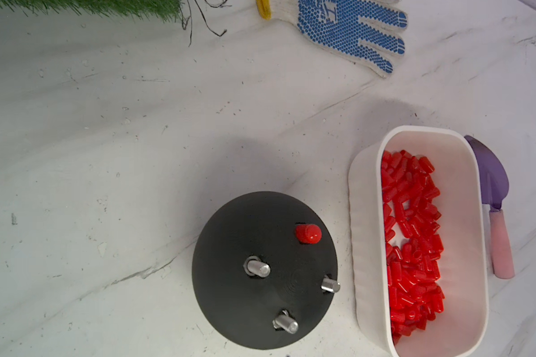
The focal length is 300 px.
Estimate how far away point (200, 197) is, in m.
0.29
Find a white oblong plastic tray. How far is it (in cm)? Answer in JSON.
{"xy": [452, 337], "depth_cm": 36.7}
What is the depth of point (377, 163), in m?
0.30
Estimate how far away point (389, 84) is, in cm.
40.6
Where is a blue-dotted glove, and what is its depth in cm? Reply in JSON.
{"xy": [333, 1], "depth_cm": 36.7}
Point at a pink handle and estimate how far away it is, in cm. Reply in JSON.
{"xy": [500, 243], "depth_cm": 45.3}
